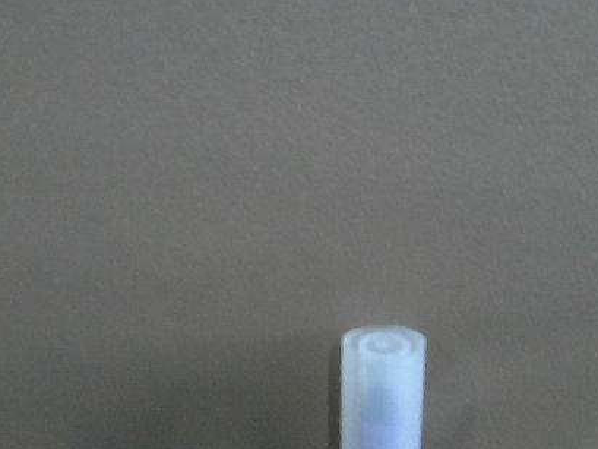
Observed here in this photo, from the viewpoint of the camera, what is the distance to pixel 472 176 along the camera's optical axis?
0.408 ft

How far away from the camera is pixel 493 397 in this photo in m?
0.136

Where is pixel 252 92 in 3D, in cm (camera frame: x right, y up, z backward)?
(-0.8, 2.3, -12.1)

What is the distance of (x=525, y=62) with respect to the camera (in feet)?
0.390

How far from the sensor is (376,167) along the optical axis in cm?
12.4

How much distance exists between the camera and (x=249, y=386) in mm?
136

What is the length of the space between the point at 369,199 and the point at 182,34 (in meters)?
0.044

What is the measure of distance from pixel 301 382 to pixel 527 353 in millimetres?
46

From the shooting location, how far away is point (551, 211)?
126mm

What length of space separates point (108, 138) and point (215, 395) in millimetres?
55

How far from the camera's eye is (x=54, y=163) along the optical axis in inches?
4.88

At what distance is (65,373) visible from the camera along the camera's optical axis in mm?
135

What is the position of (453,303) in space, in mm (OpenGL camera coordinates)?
(30, -15, -131)

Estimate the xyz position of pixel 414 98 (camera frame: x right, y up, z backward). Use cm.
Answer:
(2.1, 2.2, -12.1)

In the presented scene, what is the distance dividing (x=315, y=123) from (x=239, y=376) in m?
0.053

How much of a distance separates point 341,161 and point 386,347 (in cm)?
3.5

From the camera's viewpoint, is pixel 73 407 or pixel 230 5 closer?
pixel 230 5

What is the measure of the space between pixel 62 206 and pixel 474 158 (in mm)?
76

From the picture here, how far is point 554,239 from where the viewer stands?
12.8cm
